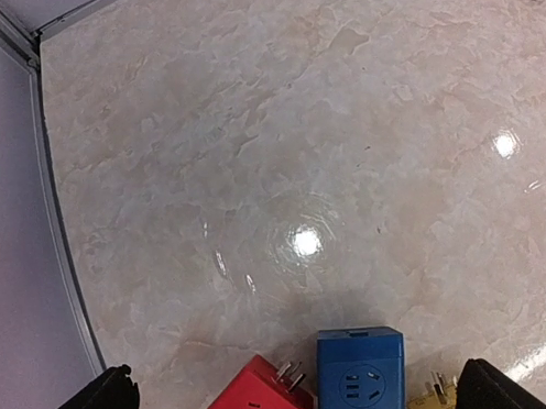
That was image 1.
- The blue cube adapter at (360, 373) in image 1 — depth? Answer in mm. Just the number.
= 235
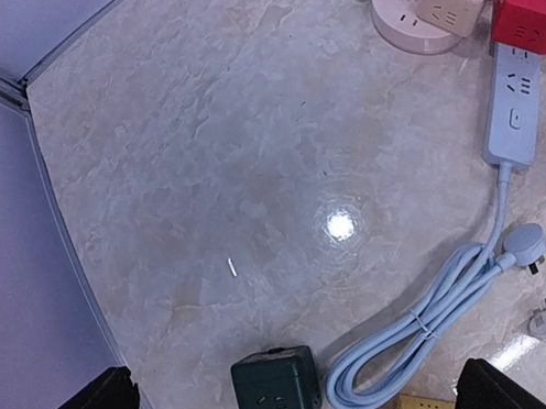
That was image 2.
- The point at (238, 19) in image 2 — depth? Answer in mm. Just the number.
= 402
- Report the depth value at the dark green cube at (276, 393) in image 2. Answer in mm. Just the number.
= 262
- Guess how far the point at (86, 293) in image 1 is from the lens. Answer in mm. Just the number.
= 330
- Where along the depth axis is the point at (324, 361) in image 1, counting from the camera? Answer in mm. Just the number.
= 241
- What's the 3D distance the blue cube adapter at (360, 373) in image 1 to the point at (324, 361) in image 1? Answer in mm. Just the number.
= 26
